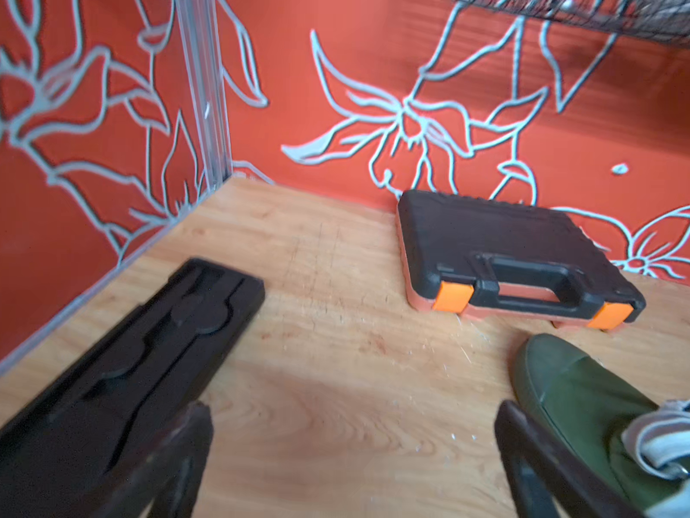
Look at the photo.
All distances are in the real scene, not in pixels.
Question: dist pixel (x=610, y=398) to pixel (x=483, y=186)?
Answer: 0.313 m

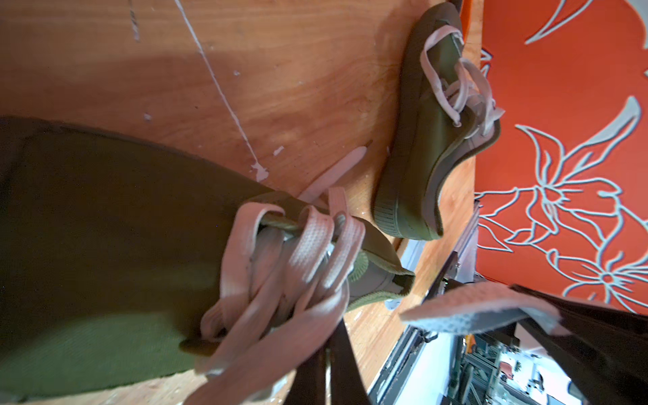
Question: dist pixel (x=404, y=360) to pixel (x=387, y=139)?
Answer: 0.382 m

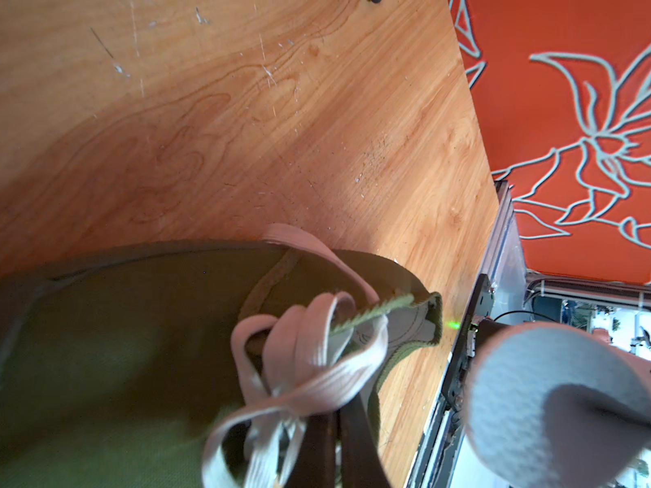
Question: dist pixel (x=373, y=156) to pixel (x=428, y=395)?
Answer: 0.279 m

